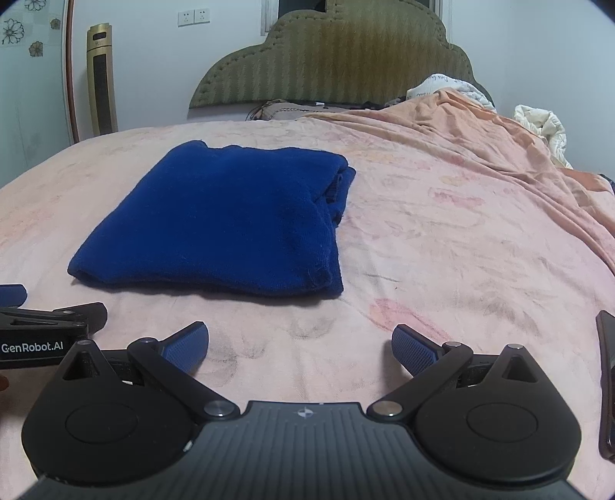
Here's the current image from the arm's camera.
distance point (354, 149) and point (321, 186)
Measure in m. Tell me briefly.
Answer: Best guess: 0.270 m.
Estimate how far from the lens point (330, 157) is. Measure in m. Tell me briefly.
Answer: 0.306 m, roughly.
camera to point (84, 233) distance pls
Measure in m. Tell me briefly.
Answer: Somewhere near 0.230 m.
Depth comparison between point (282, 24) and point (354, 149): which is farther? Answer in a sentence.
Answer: Point (282, 24) is the more distant one.
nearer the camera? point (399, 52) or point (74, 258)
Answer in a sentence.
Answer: Point (74, 258) is closest.
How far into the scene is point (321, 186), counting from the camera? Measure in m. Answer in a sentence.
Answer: It's roughly 0.253 m from the lens.
